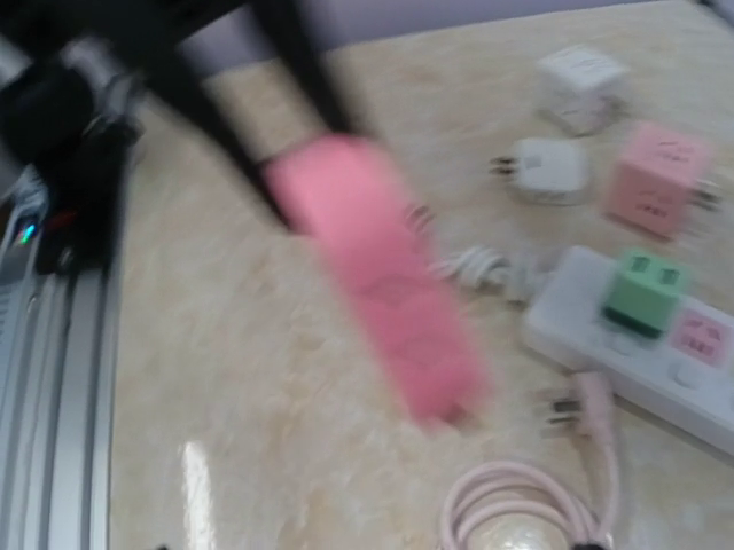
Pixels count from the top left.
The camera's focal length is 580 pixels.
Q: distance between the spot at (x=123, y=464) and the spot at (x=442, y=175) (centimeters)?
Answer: 33.2 centimeters.
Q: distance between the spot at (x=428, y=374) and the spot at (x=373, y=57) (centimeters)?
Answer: 58.1 centimeters.
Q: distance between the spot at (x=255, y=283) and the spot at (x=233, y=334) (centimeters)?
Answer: 4.6 centimeters.
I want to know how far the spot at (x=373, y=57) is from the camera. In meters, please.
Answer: 0.623 meters.
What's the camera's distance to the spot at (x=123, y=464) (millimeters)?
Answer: 349 millimeters.
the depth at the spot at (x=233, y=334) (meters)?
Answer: 0.406 meters.
